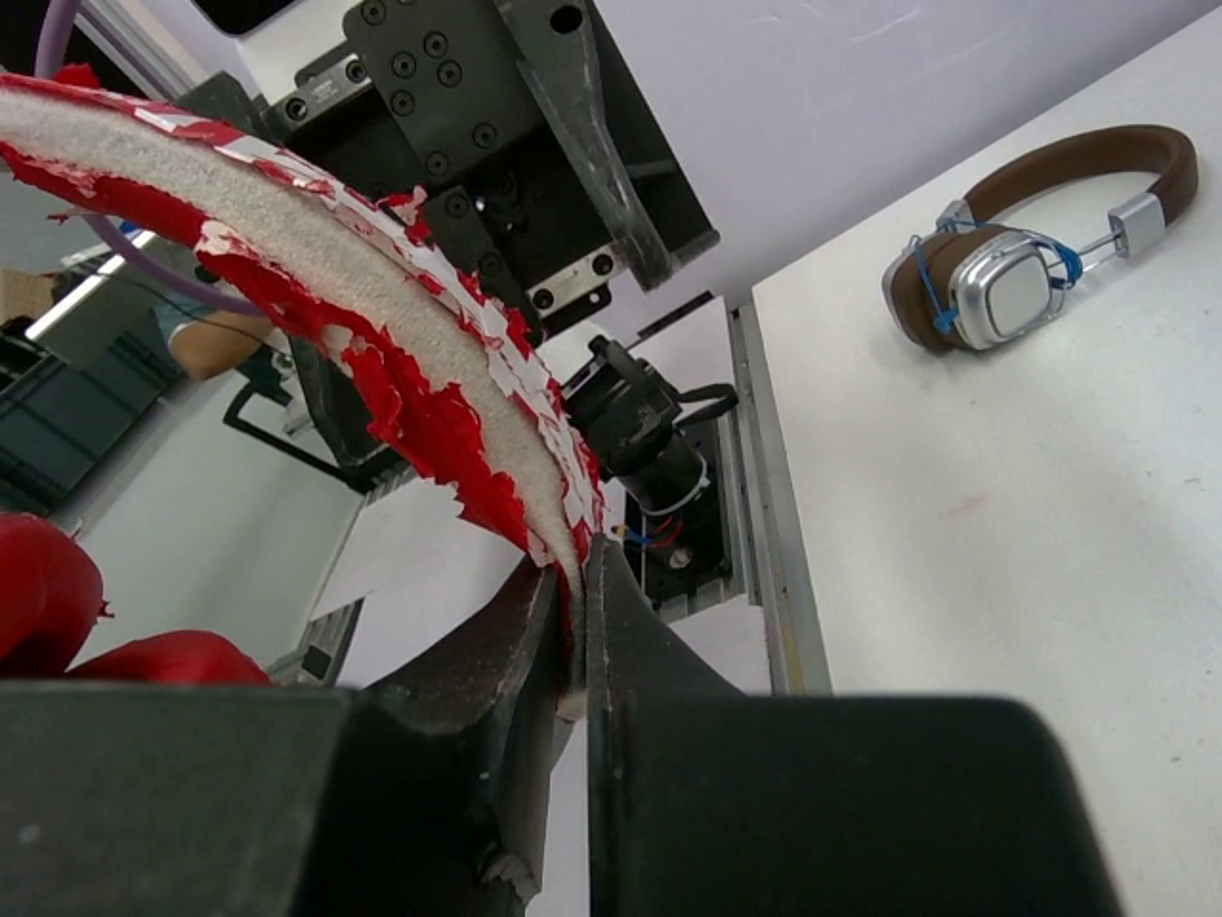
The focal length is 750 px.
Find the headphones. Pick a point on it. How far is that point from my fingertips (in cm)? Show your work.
Where the fingertips would meet: at (579, 553), depth ≈ 14.9 cm
Headphones: at (974, 285), depth ≈ 47.3 cm
Forward = object depth - fingertip depth = 47.3 - 14.9 = 32.4 cm
Right of the fingertips ≈ 23.7 cm
Down from the fingertips ≈ -13.4 cm
Total distance = √(forward² + right² + down²) = √(32.4² + 23.7² + (-13.4)²) = 42.3 cm
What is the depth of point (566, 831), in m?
0.095
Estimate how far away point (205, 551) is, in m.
2.517
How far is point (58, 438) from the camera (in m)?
2.265
